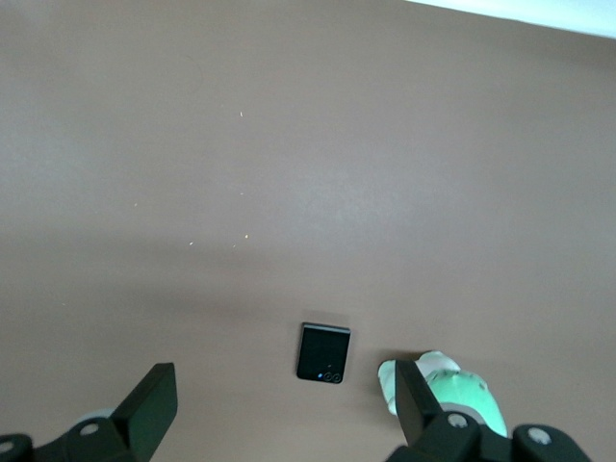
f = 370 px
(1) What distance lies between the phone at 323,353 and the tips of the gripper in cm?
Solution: 41.2 cm
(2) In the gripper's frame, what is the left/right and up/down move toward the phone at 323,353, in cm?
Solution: 3.4 cm to the right, 16.6 cm down
